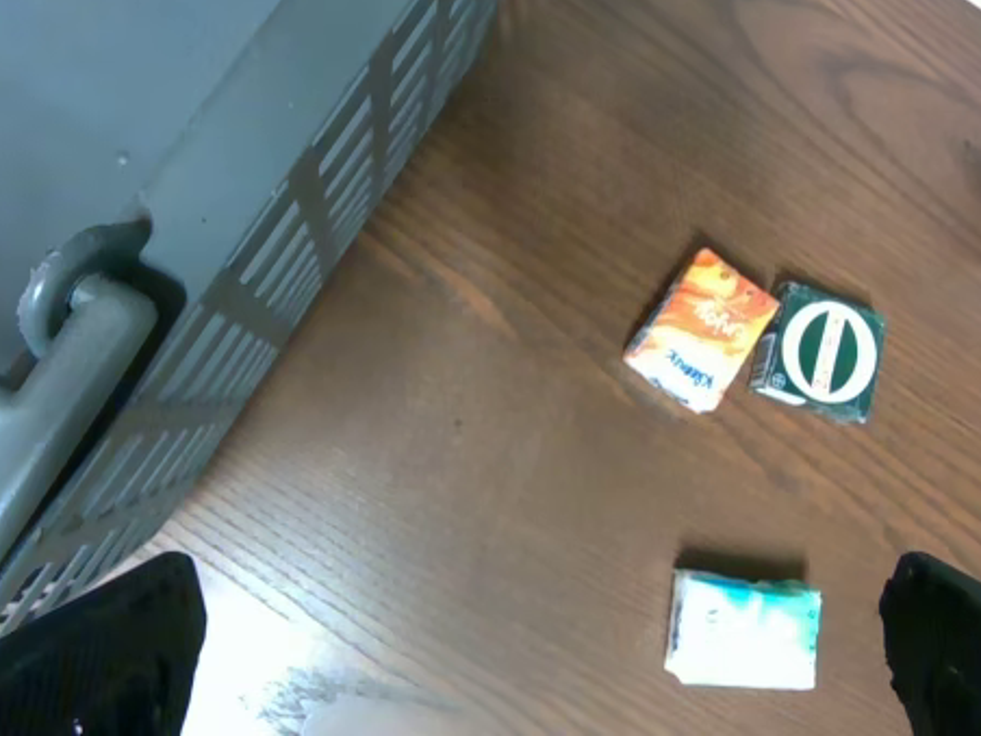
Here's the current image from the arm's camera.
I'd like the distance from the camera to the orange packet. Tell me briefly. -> The orange packet is at a depth of 0.37 m.
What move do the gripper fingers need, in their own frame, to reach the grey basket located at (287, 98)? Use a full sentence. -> The arm brings its fingertips to the grey basket by translating the gripper 0.06 m left, 0.05 m up and 0.12 m forward.
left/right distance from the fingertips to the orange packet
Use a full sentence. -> The lateral offset of the orange packet from the gripper fingertips is 0.08 m right.
